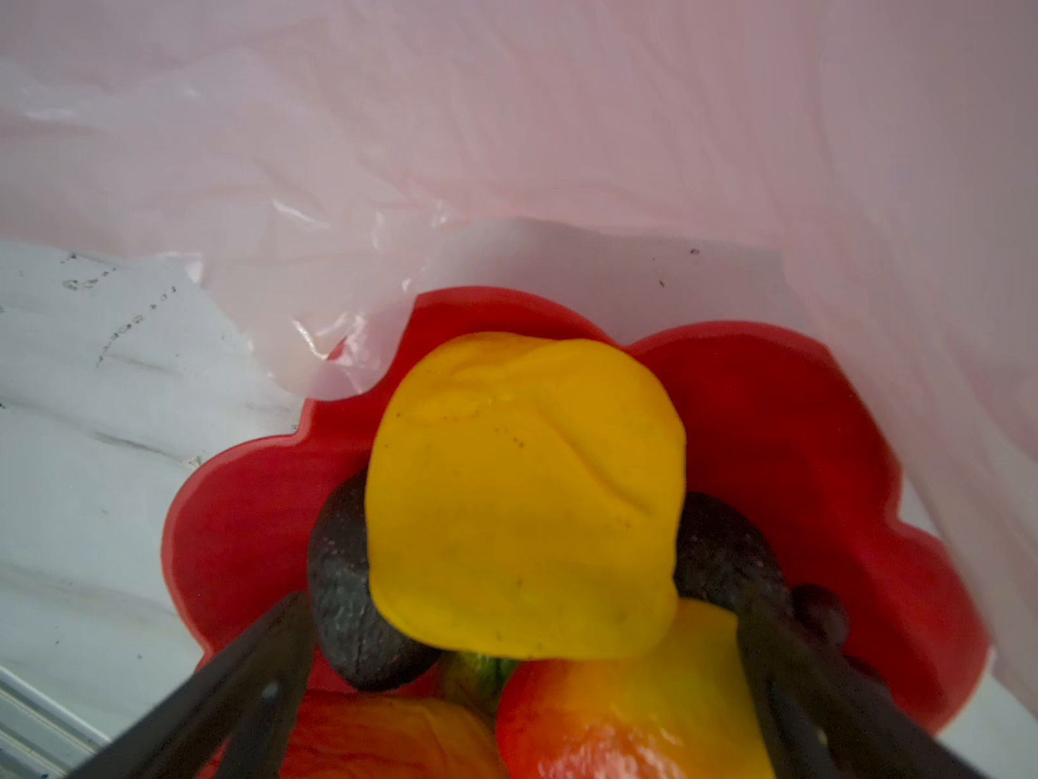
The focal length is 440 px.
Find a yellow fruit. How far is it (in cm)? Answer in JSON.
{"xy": [526, 488], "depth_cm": 7.8}
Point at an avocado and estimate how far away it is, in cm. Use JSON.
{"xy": [370, 653], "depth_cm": 13.5}
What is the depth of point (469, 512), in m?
0.080
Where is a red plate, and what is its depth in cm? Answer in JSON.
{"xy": [790, 452], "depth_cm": 12.3}
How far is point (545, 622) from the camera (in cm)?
7.8
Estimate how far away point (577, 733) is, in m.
0.100
